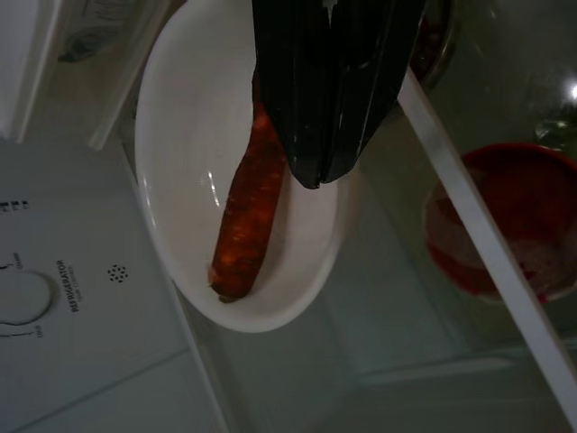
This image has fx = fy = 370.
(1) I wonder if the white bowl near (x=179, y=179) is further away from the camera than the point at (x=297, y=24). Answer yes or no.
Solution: yes
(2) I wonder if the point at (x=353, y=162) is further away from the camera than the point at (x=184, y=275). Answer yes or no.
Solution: no
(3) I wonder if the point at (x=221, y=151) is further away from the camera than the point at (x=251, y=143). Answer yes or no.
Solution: yes
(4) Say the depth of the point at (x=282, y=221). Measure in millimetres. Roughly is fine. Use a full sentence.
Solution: The distance from the camera to the point at (x=282, y=221) is 191 mm.
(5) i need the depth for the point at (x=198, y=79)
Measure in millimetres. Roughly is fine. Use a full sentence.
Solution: Seen from the camera, the point at (x=198, y=79) lies at a depth of 206 mm.
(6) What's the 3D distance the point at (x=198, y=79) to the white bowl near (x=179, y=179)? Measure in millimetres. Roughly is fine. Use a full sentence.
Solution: The white bowl near (x=179, y=179) lies at a distance from the point at (x=198, y=79) of about 68 mm.
